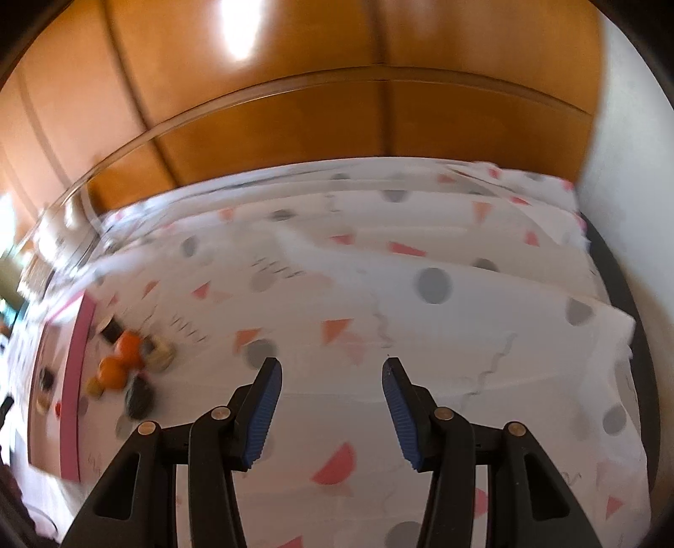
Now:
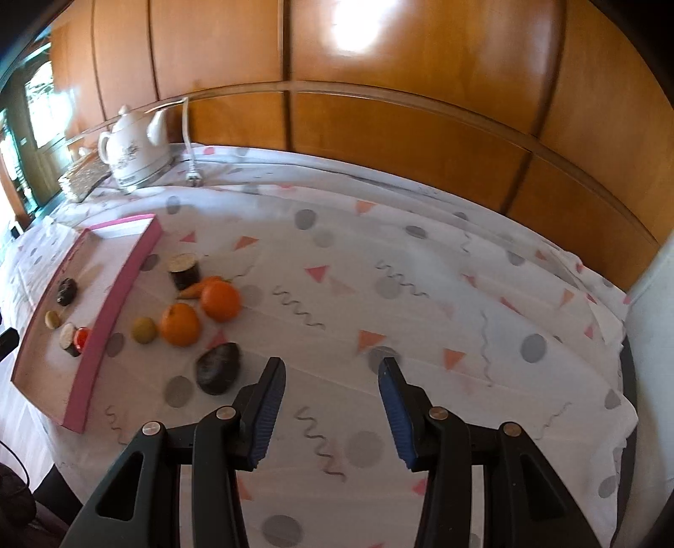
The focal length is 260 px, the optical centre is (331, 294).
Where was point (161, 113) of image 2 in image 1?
[71, 200]
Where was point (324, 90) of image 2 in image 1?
[178, 124]
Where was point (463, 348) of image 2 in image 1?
[349, 314]
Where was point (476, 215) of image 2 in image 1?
[355, 169]
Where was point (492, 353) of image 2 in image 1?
[386, 308]
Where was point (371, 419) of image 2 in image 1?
hidden
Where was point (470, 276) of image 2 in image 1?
[344, 235]
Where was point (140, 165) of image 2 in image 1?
[71, 251]
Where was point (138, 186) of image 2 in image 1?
[77, 268]
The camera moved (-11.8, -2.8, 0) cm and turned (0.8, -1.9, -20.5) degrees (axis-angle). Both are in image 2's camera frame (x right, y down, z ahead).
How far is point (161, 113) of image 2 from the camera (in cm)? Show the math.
Match in image 1: (71, 200)
Lens distortion: too large to triangulate
Estimated depth ≈ 34.0 cm
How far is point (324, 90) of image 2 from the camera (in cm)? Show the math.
Match in image 1: (178, 124)
Lens distortion: too large to triangulate
Estimated depth ≈ 31.7 cm
